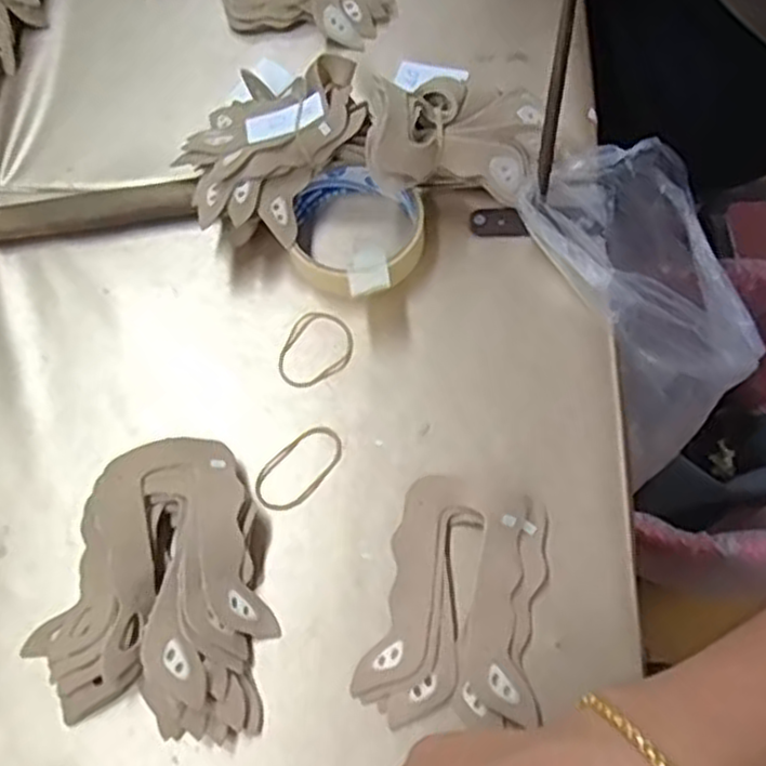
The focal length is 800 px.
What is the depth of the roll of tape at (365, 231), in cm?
49.6
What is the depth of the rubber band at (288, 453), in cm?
44.3
